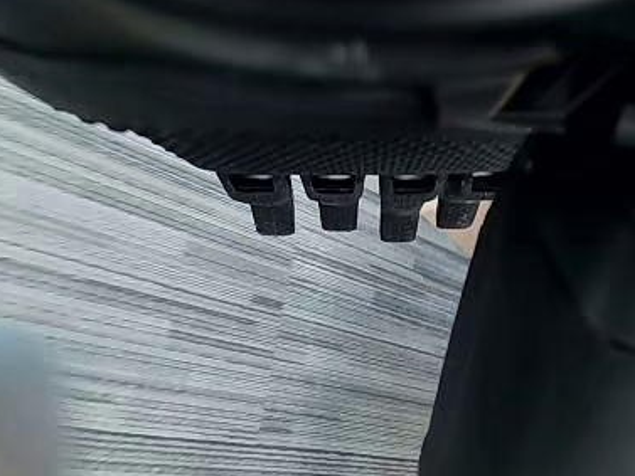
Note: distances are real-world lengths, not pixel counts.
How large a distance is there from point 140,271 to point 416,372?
1.530ft

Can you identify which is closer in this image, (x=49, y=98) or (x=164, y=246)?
(x=49, y=98)

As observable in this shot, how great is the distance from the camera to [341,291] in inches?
30.13

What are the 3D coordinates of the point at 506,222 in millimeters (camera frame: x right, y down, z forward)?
(20, -2, 53)

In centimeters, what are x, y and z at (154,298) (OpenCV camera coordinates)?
(-19.5, 7.4, 61.9)

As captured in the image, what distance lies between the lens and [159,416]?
0.597 meters

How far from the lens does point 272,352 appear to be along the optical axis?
68.9 centimetres

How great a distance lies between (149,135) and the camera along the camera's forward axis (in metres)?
0.071

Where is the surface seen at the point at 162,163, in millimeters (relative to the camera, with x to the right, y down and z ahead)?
(-187, -87, 654)

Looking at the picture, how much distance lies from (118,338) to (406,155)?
0.585 meters

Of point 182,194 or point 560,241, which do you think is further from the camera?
point 182,194

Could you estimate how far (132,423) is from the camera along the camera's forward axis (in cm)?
58.0

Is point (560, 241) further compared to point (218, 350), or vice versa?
point (218, 350)

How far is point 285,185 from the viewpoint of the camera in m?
0.126

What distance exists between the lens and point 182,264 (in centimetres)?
64.5

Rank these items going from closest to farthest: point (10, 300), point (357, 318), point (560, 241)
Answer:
1. point (560, 241)
2. point (10, 300)
3. point (357, 318)

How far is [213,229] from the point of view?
2.215 ft

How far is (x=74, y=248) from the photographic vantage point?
585mm

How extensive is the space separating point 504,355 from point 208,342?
62.5cm

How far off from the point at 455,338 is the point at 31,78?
0.056 meters

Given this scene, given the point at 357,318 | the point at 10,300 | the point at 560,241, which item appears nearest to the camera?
the point at 560,241

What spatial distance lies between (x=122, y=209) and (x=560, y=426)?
24.71 inches
